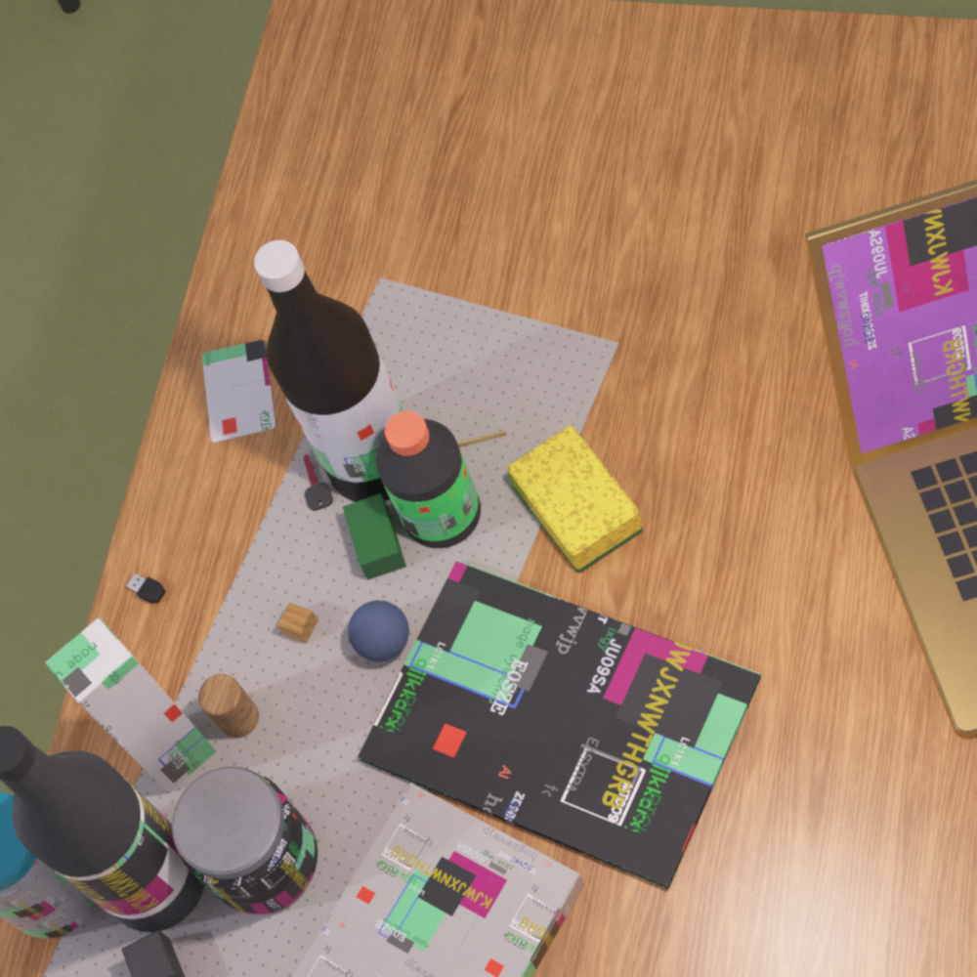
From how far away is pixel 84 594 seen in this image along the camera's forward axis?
2.500 meters

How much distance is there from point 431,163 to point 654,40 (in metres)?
0.221

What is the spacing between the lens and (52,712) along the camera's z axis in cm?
243.7

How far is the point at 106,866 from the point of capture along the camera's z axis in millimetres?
1360

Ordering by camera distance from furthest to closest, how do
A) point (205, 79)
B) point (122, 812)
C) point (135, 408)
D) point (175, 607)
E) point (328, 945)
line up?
point (205, 79)
point (135, 408)
point (175, 607)
point (328, 945)
point (122, 812)

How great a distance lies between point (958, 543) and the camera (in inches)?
59.52

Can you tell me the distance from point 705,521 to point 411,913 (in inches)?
14.65

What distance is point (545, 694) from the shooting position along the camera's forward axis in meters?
1.518

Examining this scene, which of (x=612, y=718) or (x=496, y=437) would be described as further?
(x=496, y=437)

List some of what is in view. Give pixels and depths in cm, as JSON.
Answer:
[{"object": "ball", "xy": [378, 630], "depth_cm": 152.4}]

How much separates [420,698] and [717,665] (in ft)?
0.727

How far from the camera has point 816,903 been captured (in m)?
1.427

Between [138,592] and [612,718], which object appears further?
[138,592]

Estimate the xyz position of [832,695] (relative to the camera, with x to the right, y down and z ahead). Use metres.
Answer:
(0.250, 0.150, 1.491)

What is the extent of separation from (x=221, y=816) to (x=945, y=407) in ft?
1.999

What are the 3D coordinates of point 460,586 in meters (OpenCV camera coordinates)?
(-0.021, 0.075, 1.567)

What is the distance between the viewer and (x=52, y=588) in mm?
2511

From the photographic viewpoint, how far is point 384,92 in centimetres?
179.9
